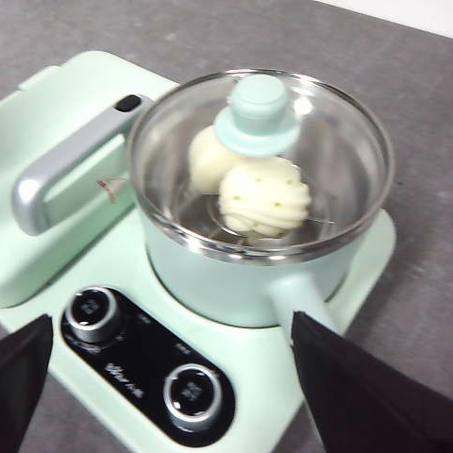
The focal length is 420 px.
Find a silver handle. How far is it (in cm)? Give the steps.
Pixel: (65, 160)
Opposite edges: (17, 222), (114, 102)
Apparent span = sqrt((114 - 17)**2 + (222 - 102)**2) = 154 px
Actual span ~ 11.5 cm
Distance from the camera = focal length * actual span / apparent span = 420 * 11.5 / 154 = 31.4 cm
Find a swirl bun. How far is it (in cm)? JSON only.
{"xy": [267, 198], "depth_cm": 25.9}
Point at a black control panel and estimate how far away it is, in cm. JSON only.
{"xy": [146, 362], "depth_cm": 27.5}
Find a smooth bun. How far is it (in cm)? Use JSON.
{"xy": [211, 159], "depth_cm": 29.4}
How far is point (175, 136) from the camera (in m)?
0.298
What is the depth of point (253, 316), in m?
0.271
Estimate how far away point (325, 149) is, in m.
0.289
